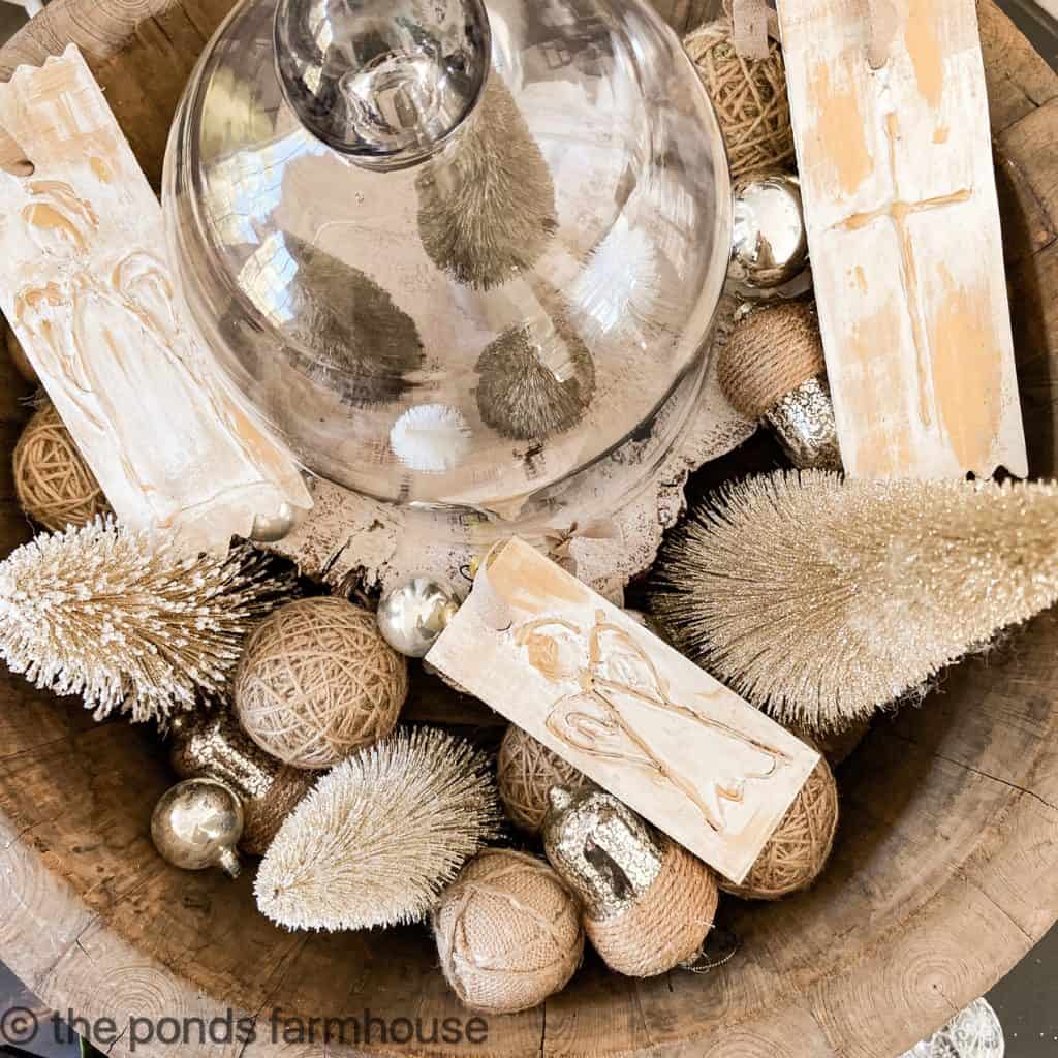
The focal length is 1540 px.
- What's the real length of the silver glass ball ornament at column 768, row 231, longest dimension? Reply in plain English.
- The longest measurement of the silver glass ball ornament at column 768, row 231 is around 48 millimeters.
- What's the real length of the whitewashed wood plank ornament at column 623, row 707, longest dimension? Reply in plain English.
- The longest measurement of the whitewashed wood plank ornament at column 623, row 707 is around 156 millimeters.
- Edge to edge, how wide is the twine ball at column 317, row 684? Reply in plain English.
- A gripper closing on the twine ball at column 317, row 684 needs an opening of about 68 millimeters.
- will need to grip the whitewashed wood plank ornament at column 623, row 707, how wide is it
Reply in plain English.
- Side to side, the width of the whitewashed wood plank ornament at column 623, row 707 is about 61 millimeters.
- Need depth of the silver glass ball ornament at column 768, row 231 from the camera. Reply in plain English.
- In camera coordinates, the silver glass ball ornament at column 768, row 231 has a depth of 649 millimeters.
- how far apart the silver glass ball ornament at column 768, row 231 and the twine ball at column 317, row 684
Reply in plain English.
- The distance of the silver glass ball ornament at column 768, row 231 from the twine ball at column 317, row 684 is about 266 millimeters.
